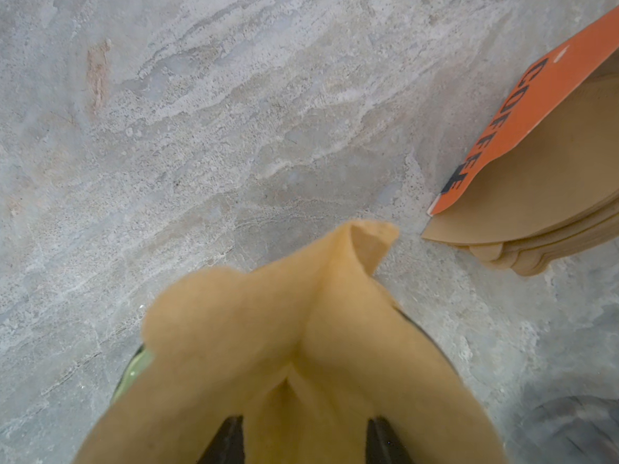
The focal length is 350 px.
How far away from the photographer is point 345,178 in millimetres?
247

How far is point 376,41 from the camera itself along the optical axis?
249 millimetres

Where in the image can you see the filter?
(241, 324)

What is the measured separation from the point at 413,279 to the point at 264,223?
10.9cm

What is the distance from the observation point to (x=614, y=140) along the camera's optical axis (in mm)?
169

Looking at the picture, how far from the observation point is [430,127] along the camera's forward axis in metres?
0.24

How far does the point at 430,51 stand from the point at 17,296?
0.34 m

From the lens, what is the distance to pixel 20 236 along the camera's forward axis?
0.27 m

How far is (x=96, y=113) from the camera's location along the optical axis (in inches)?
10.47

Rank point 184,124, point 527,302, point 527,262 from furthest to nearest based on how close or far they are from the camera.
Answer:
point 184,124 → point 527,302 → point 527,262

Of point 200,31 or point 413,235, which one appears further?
point 200,31

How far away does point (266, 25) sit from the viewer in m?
0.26

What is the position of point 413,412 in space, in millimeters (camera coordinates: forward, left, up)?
(70, -21, -33)

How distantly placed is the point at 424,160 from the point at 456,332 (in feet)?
0.36

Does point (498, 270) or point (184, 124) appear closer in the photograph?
point (498, 270)

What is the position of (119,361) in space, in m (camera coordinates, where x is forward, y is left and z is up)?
(0.255, 0.138, -0.089)

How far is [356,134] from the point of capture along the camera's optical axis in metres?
0.25

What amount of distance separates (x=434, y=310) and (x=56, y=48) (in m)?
0.33
